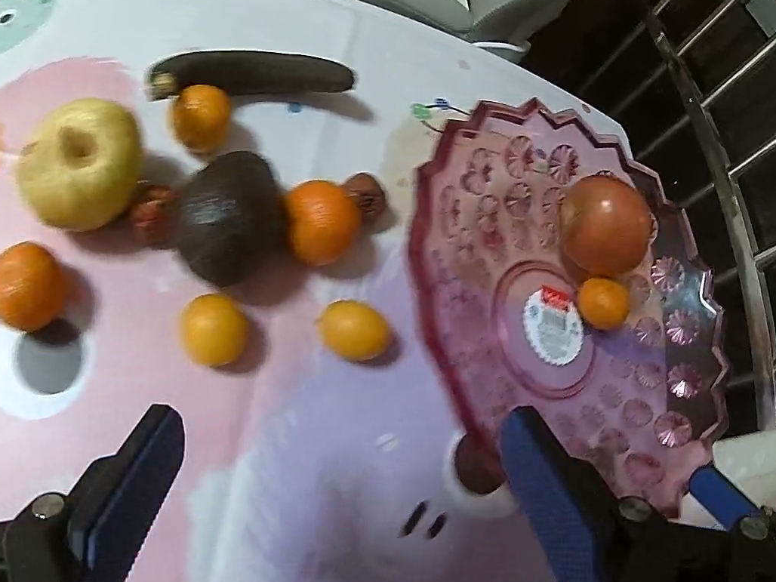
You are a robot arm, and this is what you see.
Turn the photo upside down with a half-turn. Is the orange at (x=27, y=286) then to the left or right of the dark avocado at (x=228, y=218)?
Answer: right
Suppose a calibration error shifted a marker from the dark avocado to the orange at (x=27, y=286). In which direction is the shift, right or left?
Answer: left
